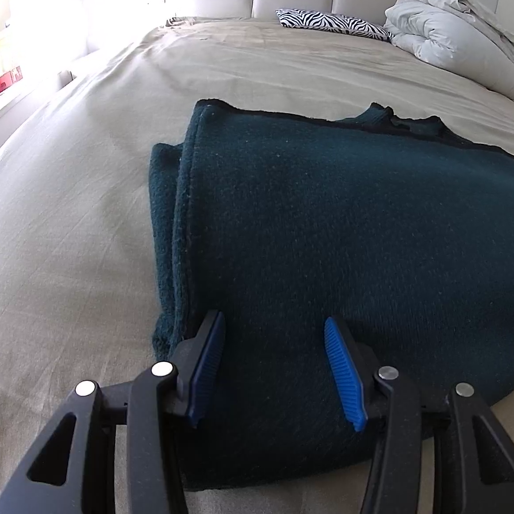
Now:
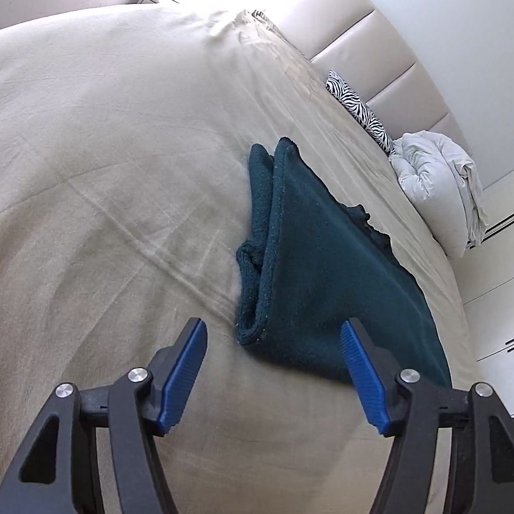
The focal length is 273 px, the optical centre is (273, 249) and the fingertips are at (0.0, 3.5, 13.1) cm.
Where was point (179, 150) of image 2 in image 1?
[52, 248]
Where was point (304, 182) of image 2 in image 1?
[246, 139]
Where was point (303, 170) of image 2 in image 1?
[244, 123]
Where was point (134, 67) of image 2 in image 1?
[9, 193]
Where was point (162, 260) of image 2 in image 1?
[52, 411]
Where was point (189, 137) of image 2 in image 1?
[65, 217]
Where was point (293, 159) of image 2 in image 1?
[218, 120]
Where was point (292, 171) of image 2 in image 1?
[216, 141]
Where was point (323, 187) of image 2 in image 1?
[294, 120]
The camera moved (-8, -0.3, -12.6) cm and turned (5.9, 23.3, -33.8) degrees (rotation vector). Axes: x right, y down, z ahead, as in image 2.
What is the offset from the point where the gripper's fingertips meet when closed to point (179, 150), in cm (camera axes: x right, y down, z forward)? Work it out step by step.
Same point in image 1: (52, 248)
Lens distortion: too large to triangulate
Depth by eye: about 19.5 cm
Right of the camera: about -7.4 cm
Down from the camera: about -7.8 cm
From the fingertips = (right, down, depth) - fingertips = (-7.4, -7.8, 19.5) - (0.0, 3.5, 13.1) = (-7.4, -11.3, 6.4) cm
Between the fingers? no
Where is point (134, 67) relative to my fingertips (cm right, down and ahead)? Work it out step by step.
Same point in image 1: (9, 193)
Lens distortion: too large to triangulate
Depth by eye: about 19.4 cm
Right of the camera: about -13.5 cm
Down from the camera: about -17.6 cm
From the fingertips = (right, down, depth) - fingertips = (-13.5, -17.6, 19.4) - (0.0, 3.5, 13.1) = (-13.5, -21.1, 6.3) cm
Between the fingers? no
